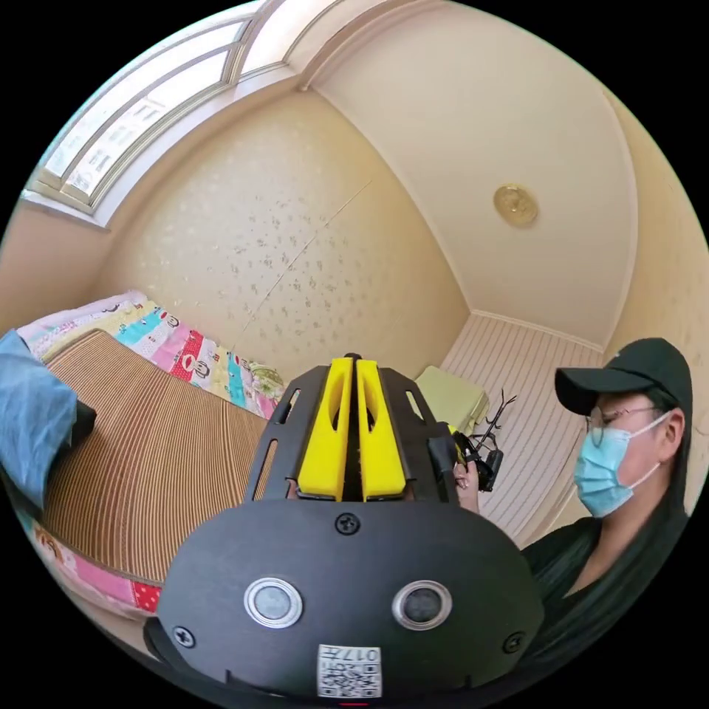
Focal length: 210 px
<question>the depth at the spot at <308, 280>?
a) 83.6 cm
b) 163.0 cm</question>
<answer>b)</answer>
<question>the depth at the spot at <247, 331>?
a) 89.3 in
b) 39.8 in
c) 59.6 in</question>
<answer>c)</answer>
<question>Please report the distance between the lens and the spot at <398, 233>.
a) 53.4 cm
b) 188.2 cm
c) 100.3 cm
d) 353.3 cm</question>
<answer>b)</answer>
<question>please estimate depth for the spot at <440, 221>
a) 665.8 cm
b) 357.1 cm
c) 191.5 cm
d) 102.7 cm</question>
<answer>c)</answer>
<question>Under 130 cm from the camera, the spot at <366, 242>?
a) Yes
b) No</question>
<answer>b)</answer>
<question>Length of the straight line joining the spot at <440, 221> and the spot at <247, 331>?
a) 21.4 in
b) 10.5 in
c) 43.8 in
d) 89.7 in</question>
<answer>d)</answer>
